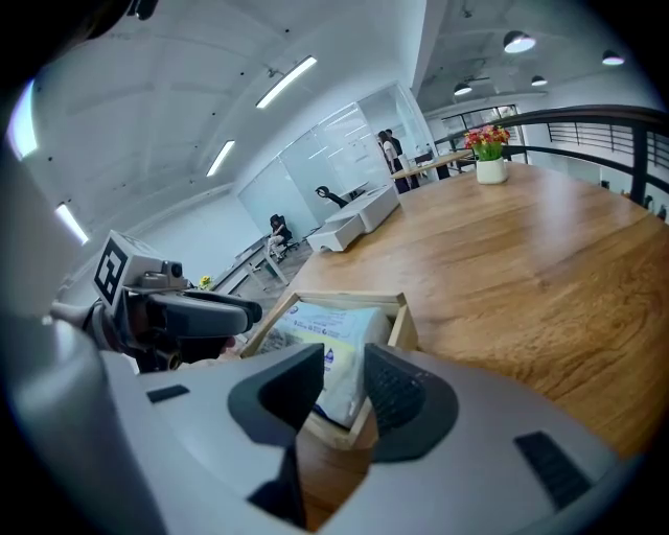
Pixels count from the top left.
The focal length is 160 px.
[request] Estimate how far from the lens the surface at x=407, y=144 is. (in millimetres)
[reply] 2991 millimetres
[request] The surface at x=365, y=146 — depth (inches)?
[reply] 109.7 inches
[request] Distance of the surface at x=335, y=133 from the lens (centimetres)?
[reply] 274.6 centimetres
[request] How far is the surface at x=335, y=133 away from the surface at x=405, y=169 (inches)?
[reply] 92.5 inches
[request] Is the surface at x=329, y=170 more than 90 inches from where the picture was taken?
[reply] Yes
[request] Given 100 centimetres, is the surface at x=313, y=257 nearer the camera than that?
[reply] Yes
